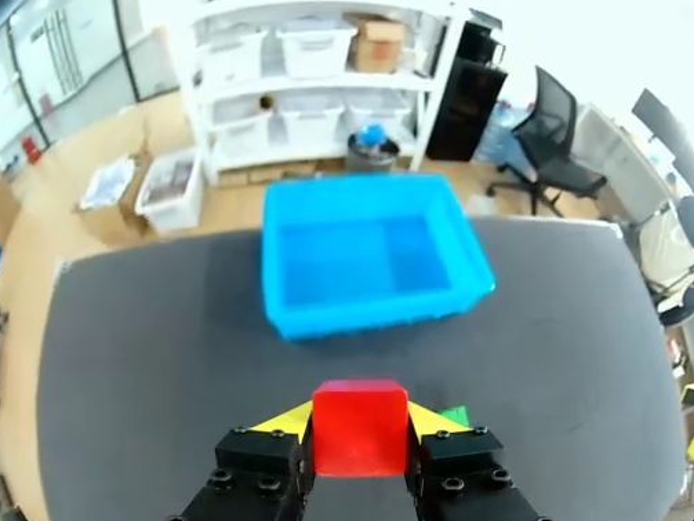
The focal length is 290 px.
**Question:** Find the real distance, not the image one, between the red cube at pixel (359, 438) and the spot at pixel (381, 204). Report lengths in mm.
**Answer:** Estimated: 326 millimetres.

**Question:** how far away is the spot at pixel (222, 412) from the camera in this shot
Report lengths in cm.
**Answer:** That's 24.8 centimetres.

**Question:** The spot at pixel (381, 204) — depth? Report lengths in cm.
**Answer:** About 37.8 centimetres.

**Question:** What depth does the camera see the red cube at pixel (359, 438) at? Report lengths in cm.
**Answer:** 8.4 centimetres, roughly.

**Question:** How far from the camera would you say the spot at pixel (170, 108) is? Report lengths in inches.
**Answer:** Looks like 80.7 inches.

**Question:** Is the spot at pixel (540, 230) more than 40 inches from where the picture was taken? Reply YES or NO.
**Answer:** NO

